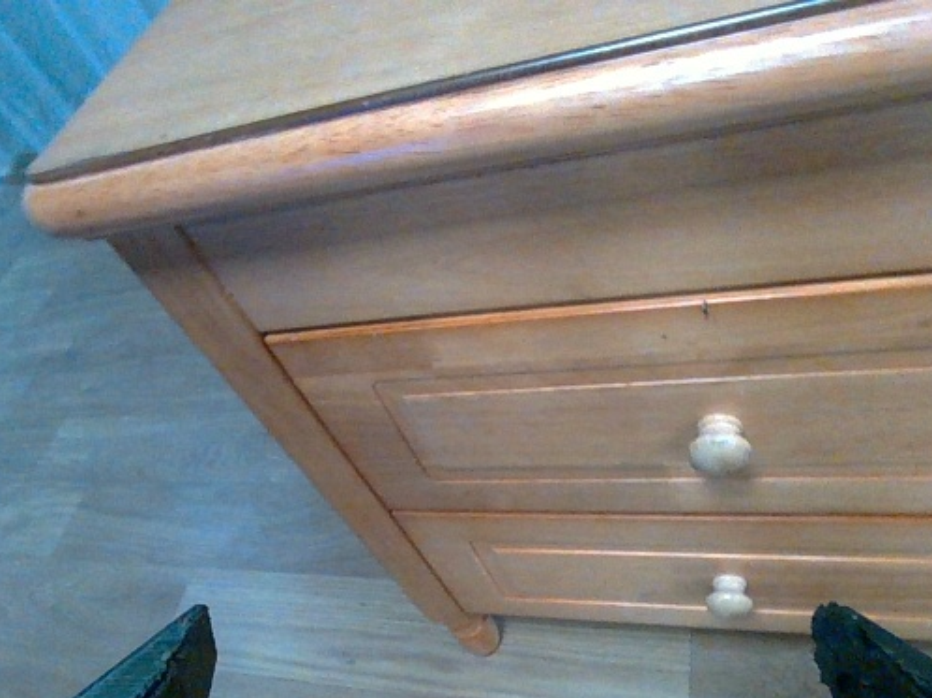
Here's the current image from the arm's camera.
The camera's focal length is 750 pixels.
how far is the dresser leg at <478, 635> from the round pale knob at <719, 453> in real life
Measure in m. My estimate is 0.361 m.
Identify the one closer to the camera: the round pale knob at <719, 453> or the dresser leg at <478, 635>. The round pale knob is closer to the camera.
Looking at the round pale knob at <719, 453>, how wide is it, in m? Looks like 0.023 m.
